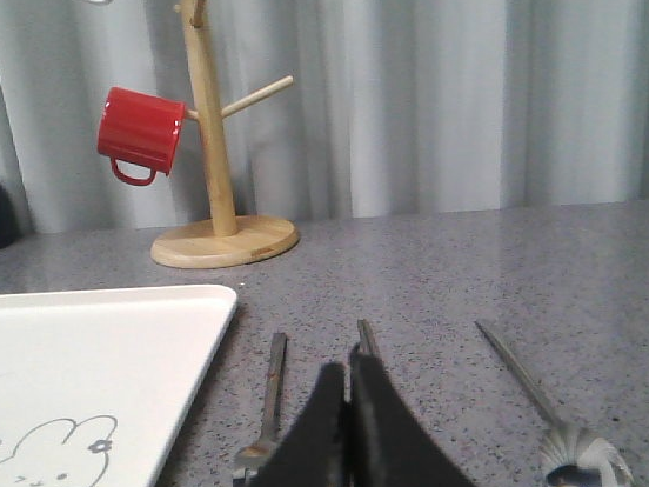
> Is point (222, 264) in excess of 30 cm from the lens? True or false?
True.
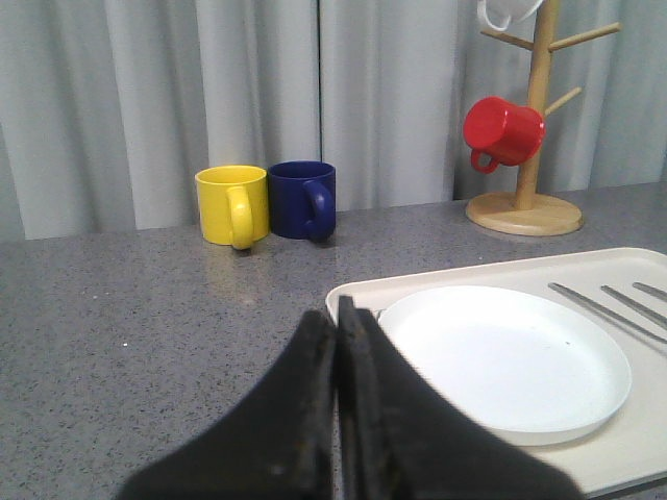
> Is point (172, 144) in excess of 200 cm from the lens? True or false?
False.
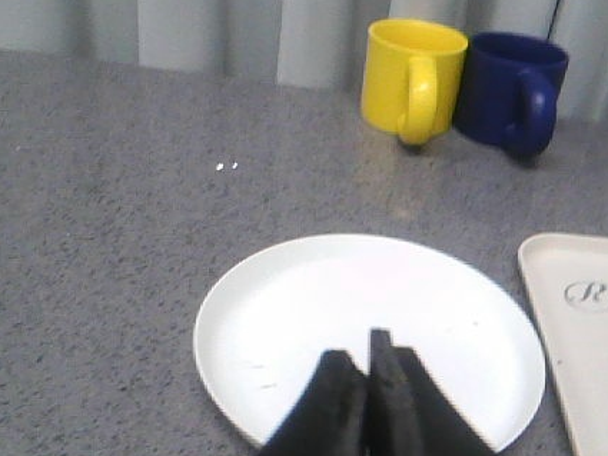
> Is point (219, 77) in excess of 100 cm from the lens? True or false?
False.
